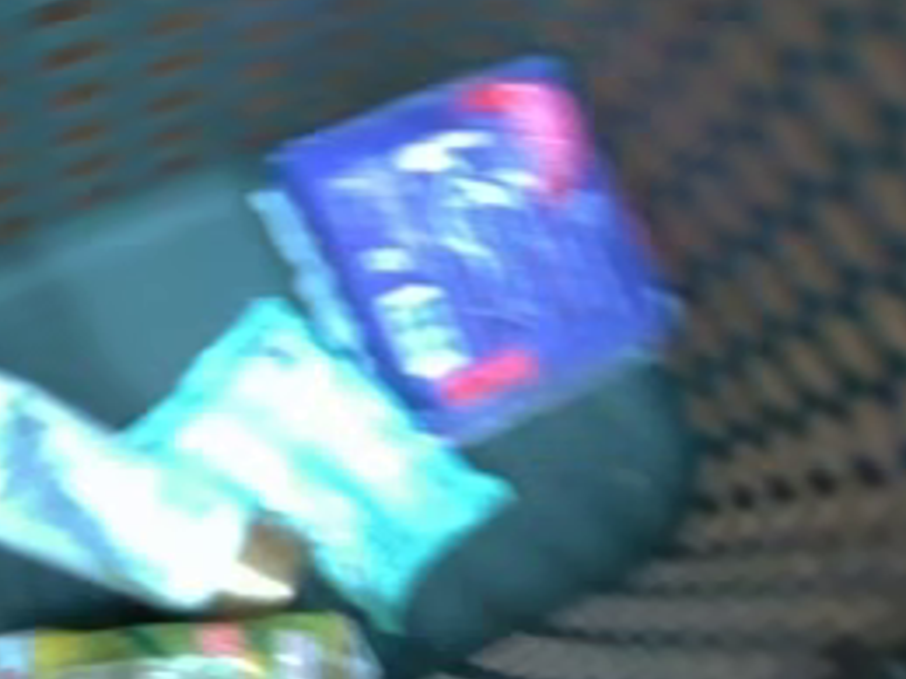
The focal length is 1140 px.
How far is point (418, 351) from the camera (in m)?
0.438
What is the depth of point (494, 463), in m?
0.484
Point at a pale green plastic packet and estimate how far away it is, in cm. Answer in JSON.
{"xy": [281, 414], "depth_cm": 46.0}
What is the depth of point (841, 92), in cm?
35.8
